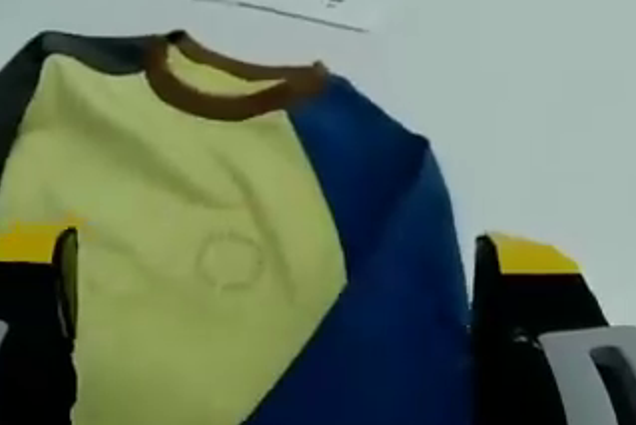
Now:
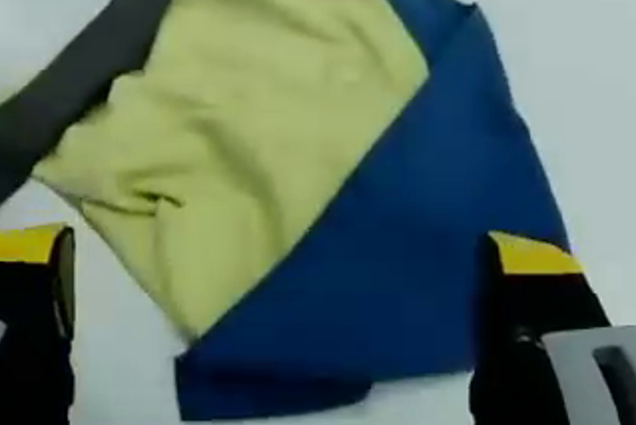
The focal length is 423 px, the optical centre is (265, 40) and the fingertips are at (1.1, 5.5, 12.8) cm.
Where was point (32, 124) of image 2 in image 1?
out of view
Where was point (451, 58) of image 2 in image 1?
[383, 249]
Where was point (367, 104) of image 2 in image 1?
[252, 330]
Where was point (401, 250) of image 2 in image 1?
out of view
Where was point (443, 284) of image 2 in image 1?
out of view
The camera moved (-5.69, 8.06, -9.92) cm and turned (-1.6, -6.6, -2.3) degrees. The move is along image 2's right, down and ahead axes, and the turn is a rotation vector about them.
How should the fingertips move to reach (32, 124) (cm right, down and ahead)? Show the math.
Same point in image 1: out of view, so can't triangulate
Depth ≈ 29.4 cm
Right of the camera ≈ -18.4 cm
Down from the camera ≈ 6.7 cm
Offset = (right, down, depth) − fingertips = (-18.4, 6.7, 29.4) − (1.1, 5.5, 12.8) = (-19.5, 1.2, 16.6) cm
Between the fingers? no
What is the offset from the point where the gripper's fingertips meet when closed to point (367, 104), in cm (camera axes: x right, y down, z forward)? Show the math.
Same point in image 1: (252, 330)
Lens distortion: too large to triangulate
Depth ≈ 25.6 cm
Right of the camera ≈ 6.4 cm
Down from the camera ≈ 4.0 cm
Offset = (right, down, depth) − fingertips = (6.4, 4.0, 25.6) − (1.1, 5.5, 12.8) = (5.3, -1.5, 12.8) cm
Between the fingers? no
